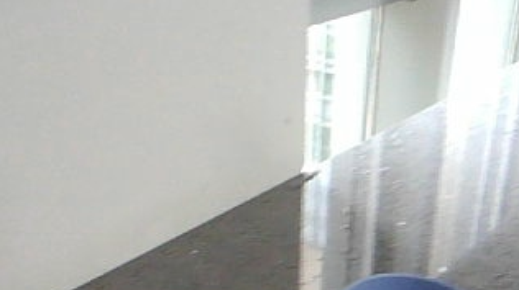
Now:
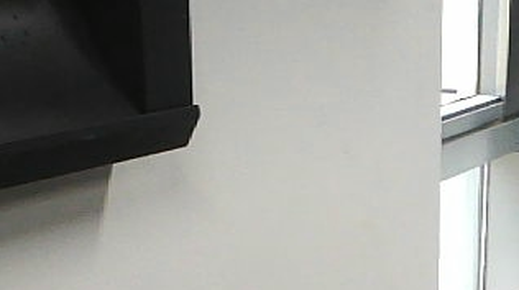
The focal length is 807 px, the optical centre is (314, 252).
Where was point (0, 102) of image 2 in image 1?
out of view
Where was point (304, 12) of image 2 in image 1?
out of view
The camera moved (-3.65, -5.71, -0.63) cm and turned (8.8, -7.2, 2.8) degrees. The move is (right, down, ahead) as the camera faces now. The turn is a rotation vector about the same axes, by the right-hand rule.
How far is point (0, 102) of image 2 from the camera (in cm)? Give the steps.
In image 1: out of view, so can't triangulate
Depth ~ 36.7 cm
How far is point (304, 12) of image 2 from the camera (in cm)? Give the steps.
In image 1: out of view, so can't triangulate
Depth ~ 58.4 cm
